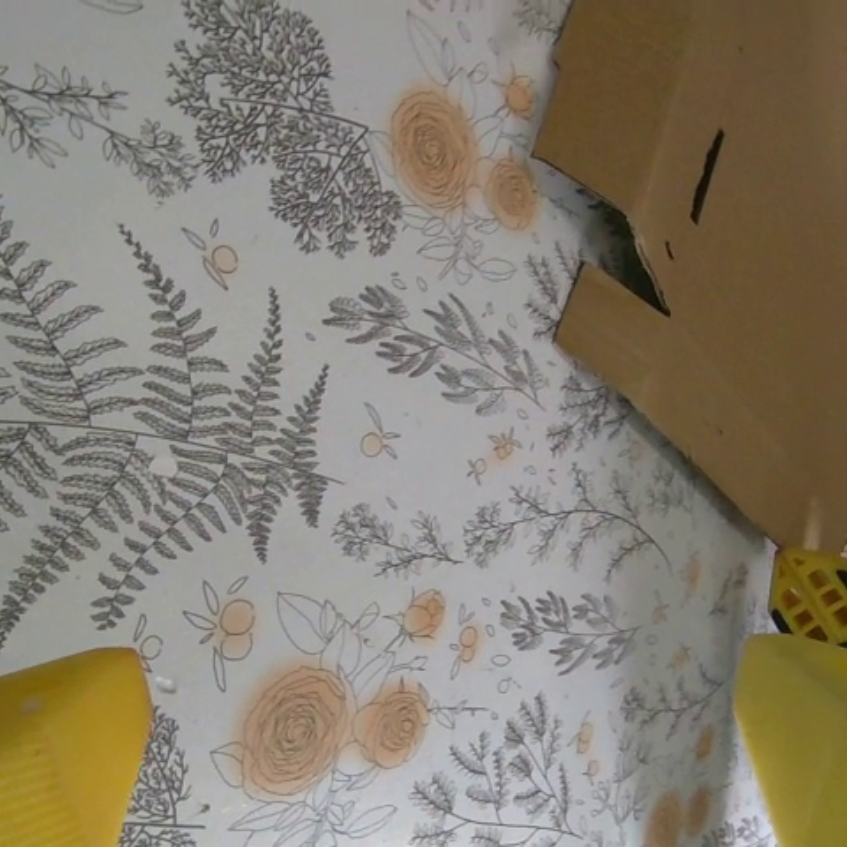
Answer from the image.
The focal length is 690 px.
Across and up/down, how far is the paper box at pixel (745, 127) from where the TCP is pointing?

16.5 centimetres right; 5.6 centimetres up.

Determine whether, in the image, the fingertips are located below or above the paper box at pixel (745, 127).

Below.

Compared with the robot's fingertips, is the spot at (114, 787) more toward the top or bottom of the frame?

Bottom.

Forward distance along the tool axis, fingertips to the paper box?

32.3 centimetres.

